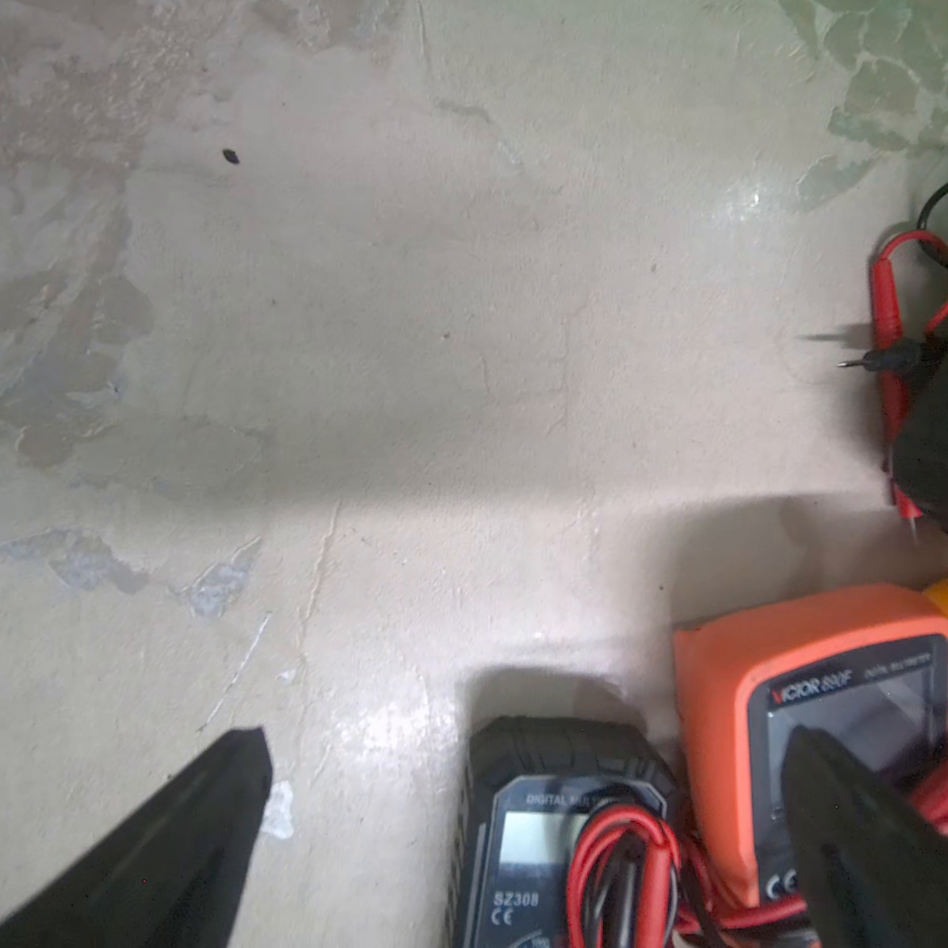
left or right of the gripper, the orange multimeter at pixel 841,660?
right
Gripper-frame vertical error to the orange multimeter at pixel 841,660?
down 2.8 centimetres
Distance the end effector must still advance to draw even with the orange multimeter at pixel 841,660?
~4.7 centimetres
